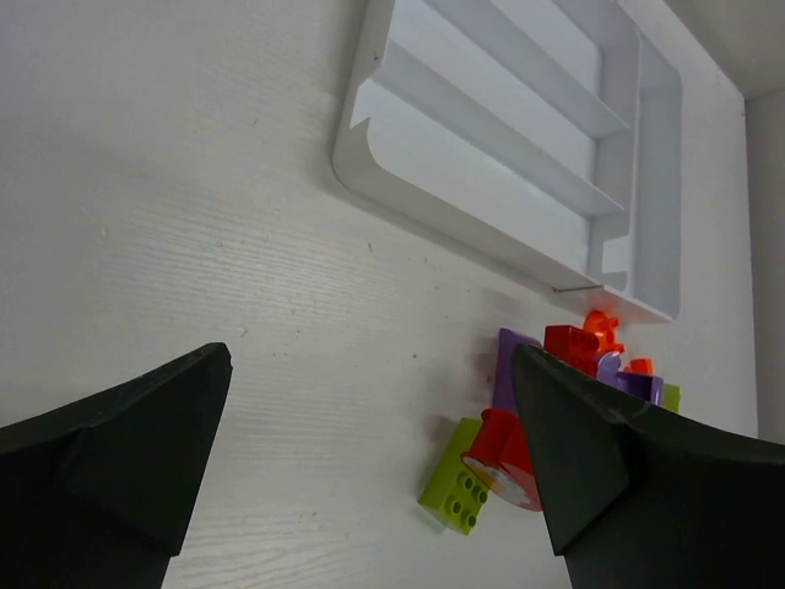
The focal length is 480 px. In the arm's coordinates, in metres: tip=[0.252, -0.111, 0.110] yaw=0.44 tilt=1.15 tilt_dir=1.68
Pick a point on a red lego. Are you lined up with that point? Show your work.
Red lego: pixel (577, 346)
Going straight down, the gripper lands at: (250, 362)
Offset right in the image ≈ 0.193 m
Offset up in the image ≈ 0.012 m
Image right, in the arm's axes = (cos(yaw), sin(yaw)) = (cos(0.44), sin(0.44)) = (0.905, 0.426)
Image up, in the arm's axes = (-sin(yaw), cos(yaw)) = (-0.426, 0.905)
Move = offset right × image right + offset up × image up = 0.193 × (0.905, 0.426) + 0.012 × (-0.426, 0.905) = (0.170, 0.093) m
Target = tip + move = (0.252, -0.111) + (0.170, 0.093) = (0.422, -0.018) m
Length of the move = √(0.170² + 0.093²) = 0.194 m
Lined up (within 0.02 m)? 0.194 ≥ 0.02, so no
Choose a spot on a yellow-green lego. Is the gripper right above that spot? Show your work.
Yellow-green lego: pixel (454, 496)
Going straight down, the gripper lands at: (250, 362)
Offset right in the image ≈ 0.122 m
Offset up in the image ≈ -0.079 m
Image right, in the arm's axes = (cos(yaw), sin(yaw)) = (cos(0.44), sin(0.44)) = (0.905, 0.426)
Image up, in the arm's axes = (-sin(yaw), cos(yaw)) = (-0.426, 0.905)
Move = offset right × image right + offset up × image up = 0.122 × (0.905, 0.426) + (-0.079) × (-0.426, 0.905) = (0.144, -0.020) m
Target = tip + move = (0.252, -0.111) + (0.144, -0.020) = (0.396, -0.131) m
Length of the move = √(0.144² + (-0.020)²) = 0.145 m
Lined up (within 0.02 m)? 0.145 ≥ 0.02, so no
